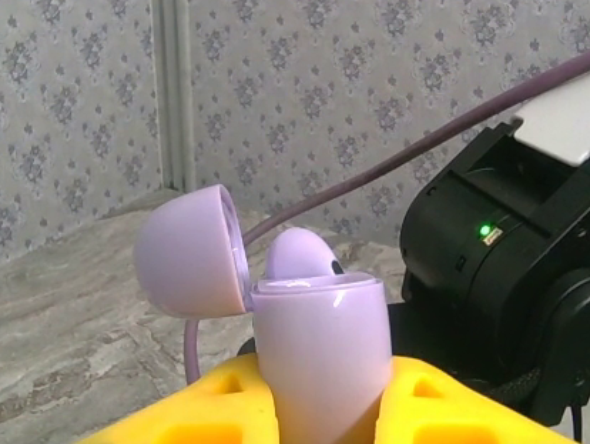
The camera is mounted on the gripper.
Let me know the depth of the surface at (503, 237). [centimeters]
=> 17.4cm
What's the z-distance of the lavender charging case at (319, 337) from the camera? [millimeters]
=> 80mm
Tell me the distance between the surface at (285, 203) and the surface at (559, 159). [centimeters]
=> 74.9cm
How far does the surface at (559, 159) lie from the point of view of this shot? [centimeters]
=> 18.0cm
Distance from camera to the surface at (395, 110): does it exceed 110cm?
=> Nope
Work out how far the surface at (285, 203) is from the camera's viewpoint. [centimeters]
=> 92.2cm
